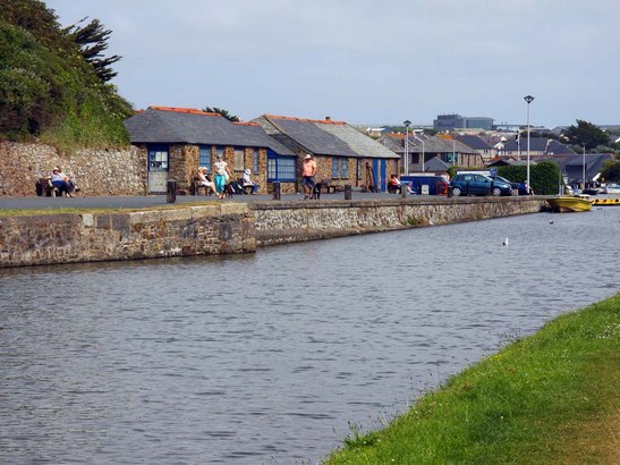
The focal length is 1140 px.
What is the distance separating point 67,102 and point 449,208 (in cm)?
2379

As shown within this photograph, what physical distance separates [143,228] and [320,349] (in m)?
17.5

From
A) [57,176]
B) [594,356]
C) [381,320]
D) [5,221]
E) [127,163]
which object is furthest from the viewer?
[127,163]

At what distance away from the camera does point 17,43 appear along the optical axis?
55.0 m

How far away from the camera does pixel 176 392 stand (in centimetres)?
1631

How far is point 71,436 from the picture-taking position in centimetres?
1374

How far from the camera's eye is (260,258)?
39.7 metres

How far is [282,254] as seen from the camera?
41.6m

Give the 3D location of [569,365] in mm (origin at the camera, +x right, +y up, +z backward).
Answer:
(3196, -1640, -13982)

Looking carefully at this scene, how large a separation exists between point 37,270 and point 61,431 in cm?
1922

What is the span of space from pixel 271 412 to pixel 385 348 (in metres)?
5.60

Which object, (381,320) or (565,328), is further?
(381,320)

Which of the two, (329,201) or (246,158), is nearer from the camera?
(329,201)

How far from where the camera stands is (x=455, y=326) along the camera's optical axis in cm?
2315

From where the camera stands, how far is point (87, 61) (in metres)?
73.9

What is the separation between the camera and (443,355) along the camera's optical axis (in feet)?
63.6

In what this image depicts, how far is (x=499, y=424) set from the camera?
11.2 metres

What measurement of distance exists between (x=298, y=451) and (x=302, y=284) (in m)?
19.0

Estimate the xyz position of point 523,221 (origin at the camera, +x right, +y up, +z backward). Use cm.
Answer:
(1338, 68, -7133)

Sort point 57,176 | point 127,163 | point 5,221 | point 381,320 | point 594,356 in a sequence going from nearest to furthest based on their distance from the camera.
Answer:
1. point 594,356
2. point 381,320
3. point 5,221
4. point 57,176
5. point 127,163

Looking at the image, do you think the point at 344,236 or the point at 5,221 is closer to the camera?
the point at 5,221

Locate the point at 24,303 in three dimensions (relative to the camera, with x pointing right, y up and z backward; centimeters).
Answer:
(-644, -160, -2576)

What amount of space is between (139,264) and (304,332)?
14096 millimetres
